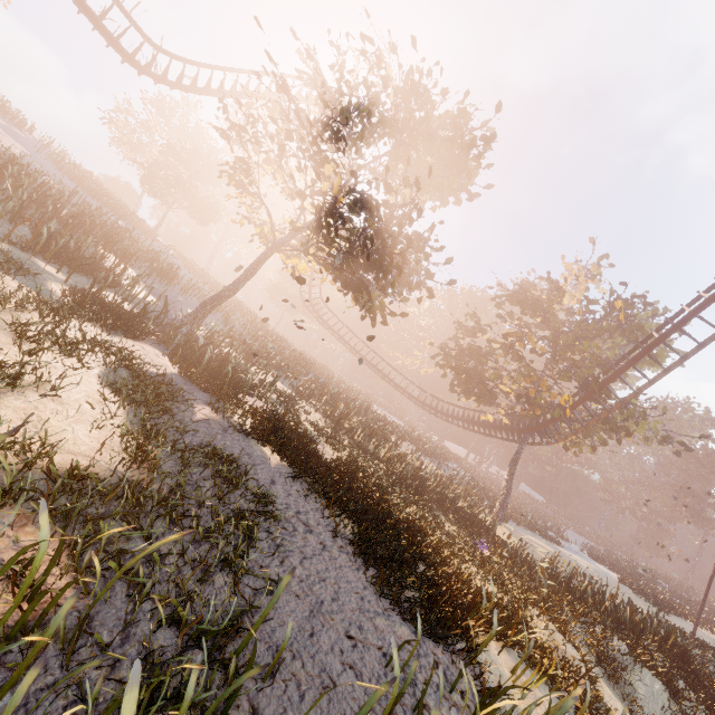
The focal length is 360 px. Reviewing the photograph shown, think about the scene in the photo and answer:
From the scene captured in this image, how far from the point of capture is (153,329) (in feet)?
40.4

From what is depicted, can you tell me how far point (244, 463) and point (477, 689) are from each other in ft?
18.5

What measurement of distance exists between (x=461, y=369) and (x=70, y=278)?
22.6 meters

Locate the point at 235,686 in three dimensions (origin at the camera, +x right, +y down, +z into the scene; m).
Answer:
(-0.87, 2.33, 2.54)

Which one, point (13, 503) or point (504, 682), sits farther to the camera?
point (504, 682)

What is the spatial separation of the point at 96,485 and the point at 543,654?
10.9 metres

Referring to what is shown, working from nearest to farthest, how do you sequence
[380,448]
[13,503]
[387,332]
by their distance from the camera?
1. [13,503]
2. [380,448]
3. [387,332]

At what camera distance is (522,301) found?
2536cm

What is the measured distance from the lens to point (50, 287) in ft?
32.6

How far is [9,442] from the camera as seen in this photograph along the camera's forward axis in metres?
3.91

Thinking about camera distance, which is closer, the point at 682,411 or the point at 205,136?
the point at 205,136

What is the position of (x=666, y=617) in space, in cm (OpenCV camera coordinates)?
(2132, 1793, 2467)

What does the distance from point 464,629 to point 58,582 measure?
21.8 ft

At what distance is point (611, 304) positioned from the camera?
24.5 metres

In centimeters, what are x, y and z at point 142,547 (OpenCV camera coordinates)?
(-240, 213, 399)

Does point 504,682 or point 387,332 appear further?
point 387,332

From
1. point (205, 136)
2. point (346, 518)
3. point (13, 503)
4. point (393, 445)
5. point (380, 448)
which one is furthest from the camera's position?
point (205, 136)

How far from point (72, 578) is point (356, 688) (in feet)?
10.5

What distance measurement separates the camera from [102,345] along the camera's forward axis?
846cm

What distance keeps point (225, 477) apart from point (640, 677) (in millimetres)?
14626

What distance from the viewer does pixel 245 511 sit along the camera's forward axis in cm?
606

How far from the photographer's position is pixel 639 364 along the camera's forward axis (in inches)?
984

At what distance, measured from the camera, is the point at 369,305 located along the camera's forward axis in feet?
43.4
